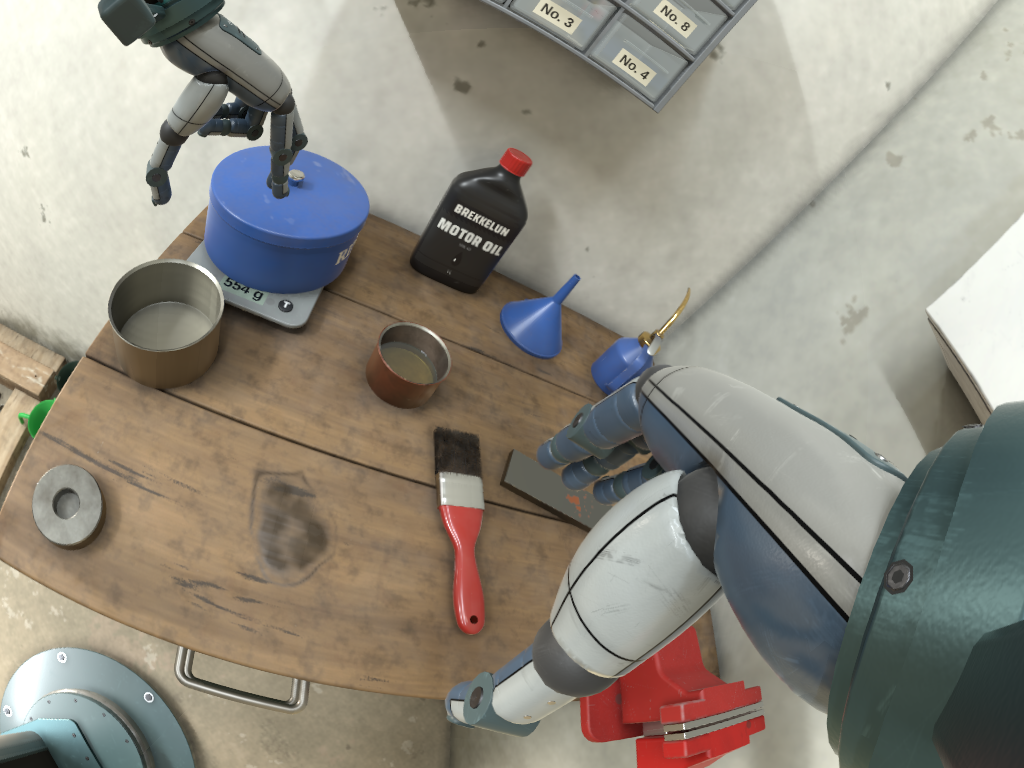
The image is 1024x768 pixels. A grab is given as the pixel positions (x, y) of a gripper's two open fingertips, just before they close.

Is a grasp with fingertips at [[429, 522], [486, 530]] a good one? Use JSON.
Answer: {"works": true}

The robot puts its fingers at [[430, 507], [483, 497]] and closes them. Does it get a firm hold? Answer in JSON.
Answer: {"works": true}

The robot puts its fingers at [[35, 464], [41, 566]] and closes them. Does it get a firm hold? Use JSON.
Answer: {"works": false, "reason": "slips"}

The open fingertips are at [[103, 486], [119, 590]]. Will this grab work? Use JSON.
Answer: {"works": false, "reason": "finger_hits_object"}

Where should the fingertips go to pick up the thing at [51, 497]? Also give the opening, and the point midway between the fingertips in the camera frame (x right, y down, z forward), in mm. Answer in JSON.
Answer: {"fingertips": [[37, 545], [104, 475]], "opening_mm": 90, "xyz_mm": [-358, 102, 232]}

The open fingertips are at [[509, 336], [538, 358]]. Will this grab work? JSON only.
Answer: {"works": false, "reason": "misses"}

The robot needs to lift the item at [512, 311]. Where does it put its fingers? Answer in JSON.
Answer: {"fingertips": [[549, 281], [578, 304]]}

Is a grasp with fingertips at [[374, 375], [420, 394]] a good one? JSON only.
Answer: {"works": false, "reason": "too_narrow"}

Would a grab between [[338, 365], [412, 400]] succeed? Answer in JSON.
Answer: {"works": false, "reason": "finger_hits_object"}

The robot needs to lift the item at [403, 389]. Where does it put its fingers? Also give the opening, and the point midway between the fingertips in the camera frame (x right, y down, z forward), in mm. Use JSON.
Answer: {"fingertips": [[361, 365], [431, 406]], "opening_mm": 89, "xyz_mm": [-126, 2, 482]}

